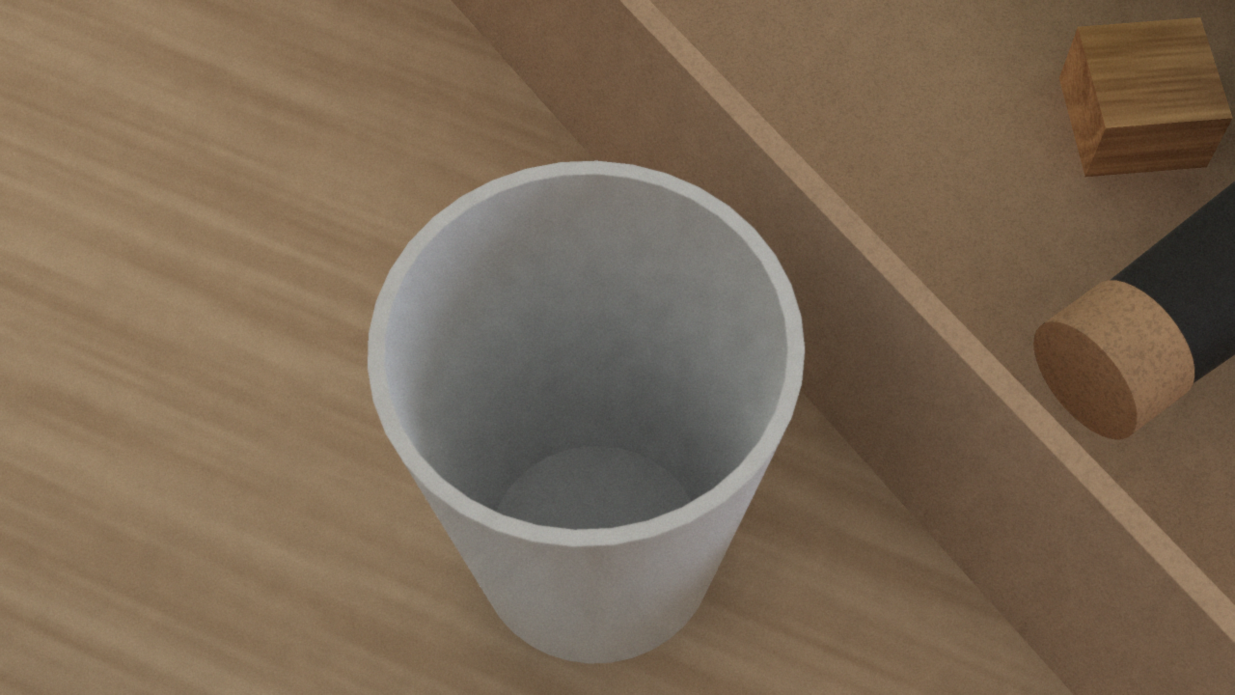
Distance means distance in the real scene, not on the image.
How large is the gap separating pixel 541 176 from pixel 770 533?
0.116 metres

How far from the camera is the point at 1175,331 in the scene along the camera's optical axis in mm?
354

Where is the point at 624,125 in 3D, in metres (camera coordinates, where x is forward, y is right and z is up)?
(0.410, 0.002, 0.054)

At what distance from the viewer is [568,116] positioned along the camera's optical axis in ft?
1.442

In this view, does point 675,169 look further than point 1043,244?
No

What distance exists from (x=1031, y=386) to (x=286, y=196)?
193 mm

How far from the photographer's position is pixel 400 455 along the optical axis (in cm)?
29.2

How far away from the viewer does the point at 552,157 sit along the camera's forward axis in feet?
1.451

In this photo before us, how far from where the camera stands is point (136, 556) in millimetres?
391

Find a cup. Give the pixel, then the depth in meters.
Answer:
(588,394), 0.381 meters

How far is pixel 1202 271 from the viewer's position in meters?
0.360

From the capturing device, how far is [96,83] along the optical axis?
0.455 meters

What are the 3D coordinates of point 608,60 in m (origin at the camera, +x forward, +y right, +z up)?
(0.396, -0.002, 0.067)

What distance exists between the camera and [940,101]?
44.6 cm

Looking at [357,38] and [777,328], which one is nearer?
[777,328]

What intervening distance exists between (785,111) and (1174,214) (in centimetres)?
10.2

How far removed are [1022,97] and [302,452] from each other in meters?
0.207

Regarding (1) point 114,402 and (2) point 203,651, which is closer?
(2) point 203,651
